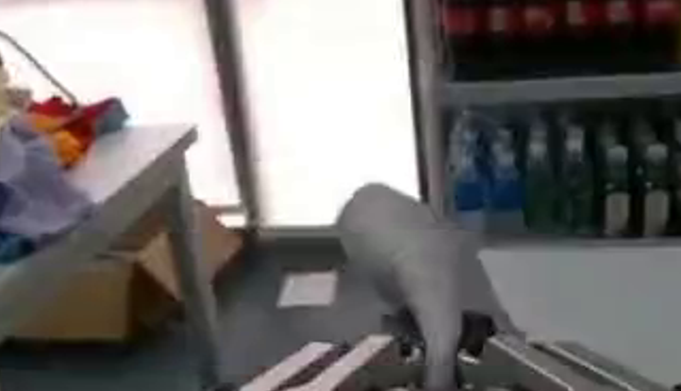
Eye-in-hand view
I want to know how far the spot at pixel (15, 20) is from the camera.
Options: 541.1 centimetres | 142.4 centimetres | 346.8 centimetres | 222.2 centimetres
222.2 centimetres
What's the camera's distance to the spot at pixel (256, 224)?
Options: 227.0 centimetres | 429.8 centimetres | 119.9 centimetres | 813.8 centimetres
227.0 centimetres
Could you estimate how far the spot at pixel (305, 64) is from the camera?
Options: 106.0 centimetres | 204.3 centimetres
204.3 centimetres
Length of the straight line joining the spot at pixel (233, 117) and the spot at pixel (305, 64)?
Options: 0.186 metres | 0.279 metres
0.279 metres
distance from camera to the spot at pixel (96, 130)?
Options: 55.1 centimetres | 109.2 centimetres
109.2 centimetres
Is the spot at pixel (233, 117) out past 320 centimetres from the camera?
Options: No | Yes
No
